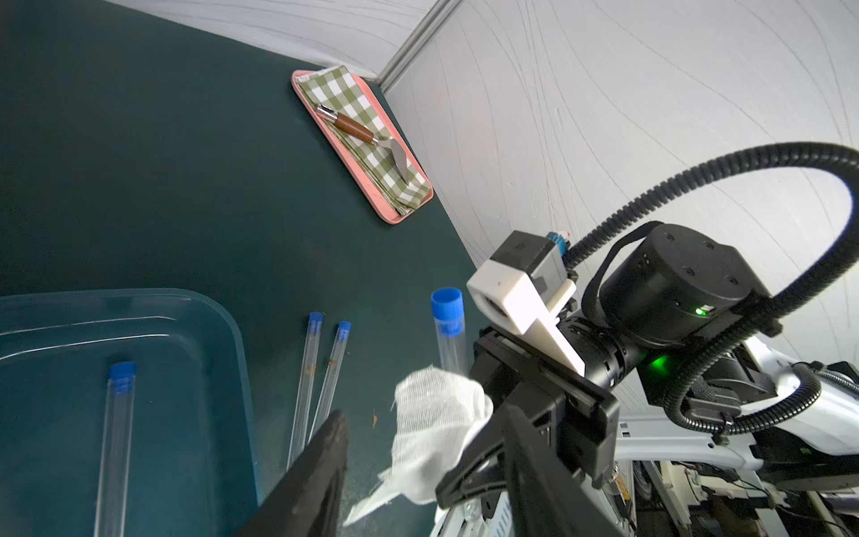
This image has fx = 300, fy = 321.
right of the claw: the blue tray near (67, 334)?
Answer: No.
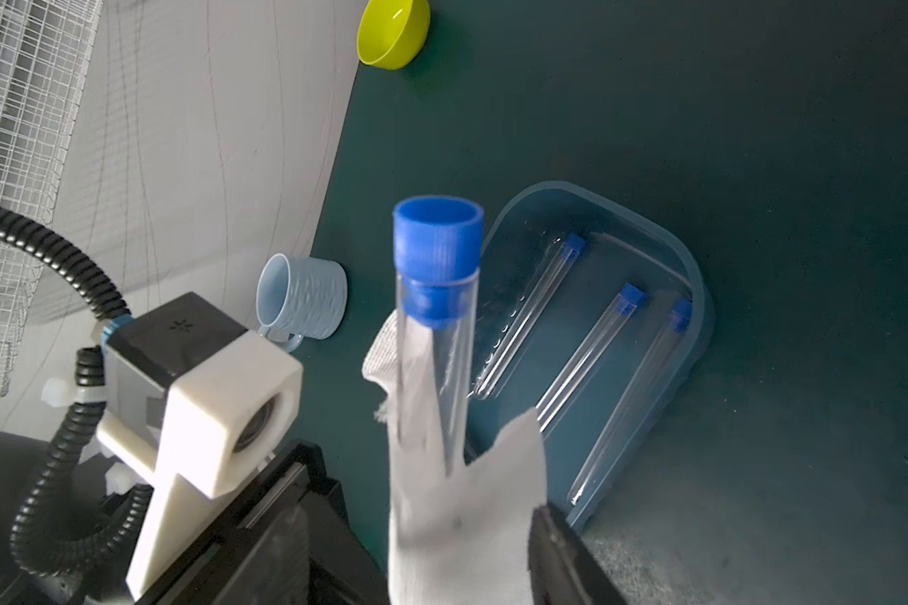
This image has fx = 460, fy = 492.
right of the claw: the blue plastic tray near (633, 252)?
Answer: Yes.
